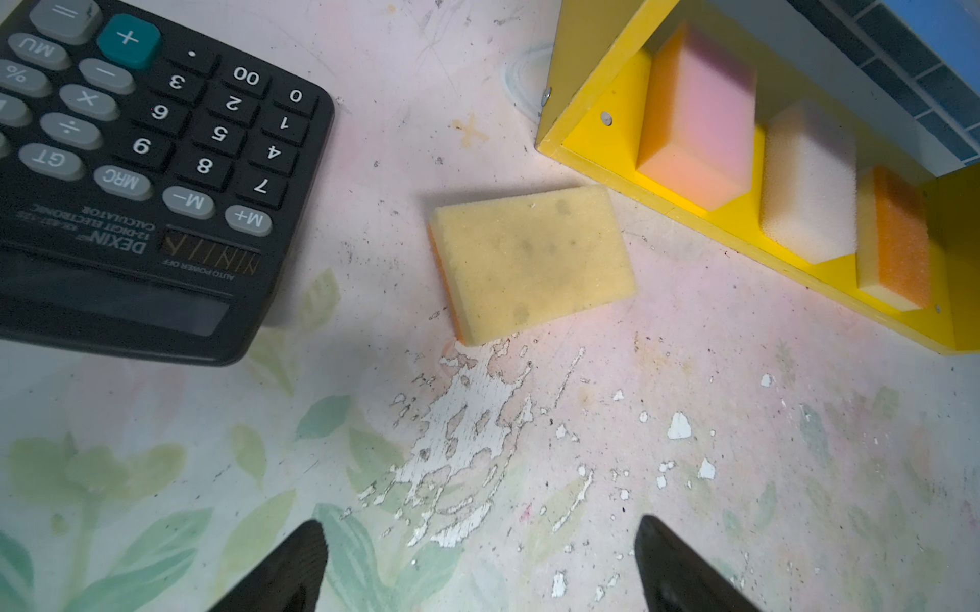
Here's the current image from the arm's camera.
Q: If this photo were flipped top-to-bottom, would the pink sponge at pixel (700, 116) appear to the left or right of the tan sponge at pixel (532, 261)?
A: Right.
Q: Which direction, left or right, would the black calculator need to go to end up on the other side of the tan sponge at pixel (532, 261) as seen by the camera?
A: Right.
Q: If you number the objects in this photo along a horizontal line so that the whitish sponge at pixel (808, 180) gets a larger number than the black calculator, do you start counting from the right or left?
A: Left.
Q: Rotate this image 180 degrees: would the black calculator then appear higher than the tan sponge at pixel (532, 261)?
A: No.
